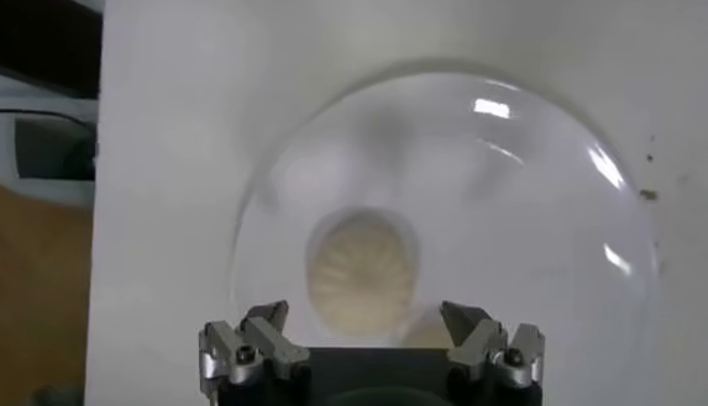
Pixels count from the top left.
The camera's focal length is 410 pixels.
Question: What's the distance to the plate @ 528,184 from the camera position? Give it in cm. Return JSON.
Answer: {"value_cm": 32.1}

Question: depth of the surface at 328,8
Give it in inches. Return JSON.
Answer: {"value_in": 13.0}

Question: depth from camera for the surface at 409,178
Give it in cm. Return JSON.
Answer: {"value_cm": 31.7}

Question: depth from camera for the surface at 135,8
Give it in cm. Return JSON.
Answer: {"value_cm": 32.8}

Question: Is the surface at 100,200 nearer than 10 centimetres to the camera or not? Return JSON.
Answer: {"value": false}

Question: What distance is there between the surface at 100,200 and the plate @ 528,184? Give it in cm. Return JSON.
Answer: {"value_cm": 34.0}

